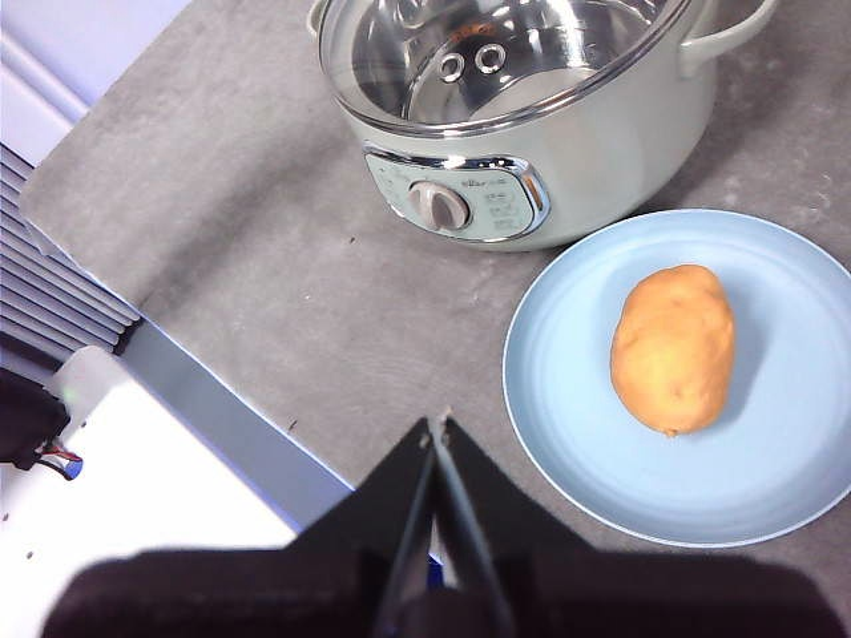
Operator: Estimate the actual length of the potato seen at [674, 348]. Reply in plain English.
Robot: The length of the potato seen at [674, 348] is about 9.2 cm.
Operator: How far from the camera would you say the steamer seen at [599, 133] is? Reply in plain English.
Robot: The image puts the steamer seen at [599, 133] at a depth of 32.4 cm.
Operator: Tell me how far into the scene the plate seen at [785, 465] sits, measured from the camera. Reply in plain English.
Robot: The depth at the plate seen at [785, 465] is 31.2 cm.
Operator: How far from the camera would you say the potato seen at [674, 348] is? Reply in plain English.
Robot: By my estimate, the potato seen at [674, 348] is 30.3 cm from the camera.
